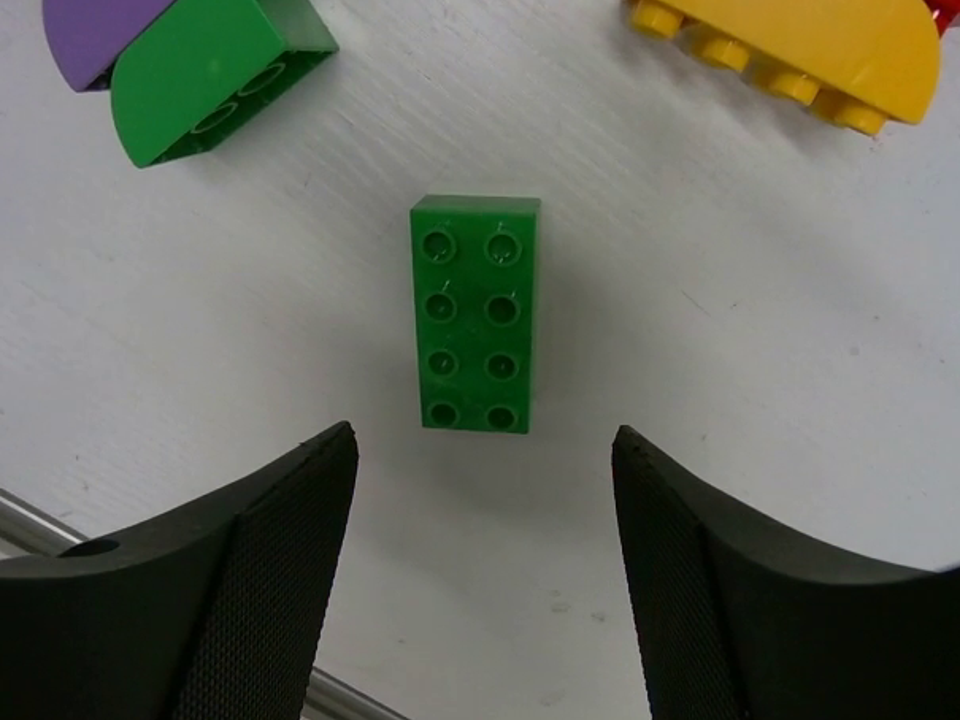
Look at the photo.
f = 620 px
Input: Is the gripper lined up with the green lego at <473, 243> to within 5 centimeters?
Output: Yes
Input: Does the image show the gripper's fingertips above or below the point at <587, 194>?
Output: The gripper's fingertips appear below the point at <587, 194> in the image.
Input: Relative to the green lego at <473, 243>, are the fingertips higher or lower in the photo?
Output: The fingertips are lower in the photo.
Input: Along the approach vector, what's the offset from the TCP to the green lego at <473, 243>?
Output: Something like 4.0 centimeters.
